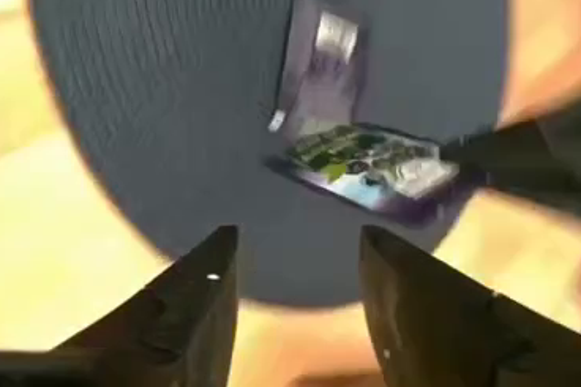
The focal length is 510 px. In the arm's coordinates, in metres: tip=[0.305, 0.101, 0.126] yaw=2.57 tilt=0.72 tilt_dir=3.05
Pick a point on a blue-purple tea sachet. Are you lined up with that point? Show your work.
Blue-purple tea sachet: pixel (360, 166)
Going straight down, the gripper lands at: (65, 195)
Offset right in the image ≈ 0.091 m
Offset up in the image ≈ 0.012 m
Image right, in the arm's axes = (cos(yaw), sin(yaw)) = (cos(2.57), sin(2.57)) = (-0.841, 0.541)
Image up, in the arm's axes = (-sin(yaw), cos(yaw)) = (-0.541, -0.841)
Move = offset right × image right + offset up × image up = 0.091 × (-0.841, 0.541) + 0.012 × (-0.541, -0.841) = (-0.083, 0.039) m
Goal = tip + move = (0.305, 0.101) + (-0.083, 0.039) = (0.222, 0.140) m
Distance to move = √((-0.083)² + 0.039²) = 0.092 m
Lined up (within 0.02 m)? 0.092 ≥ 0.02, so no
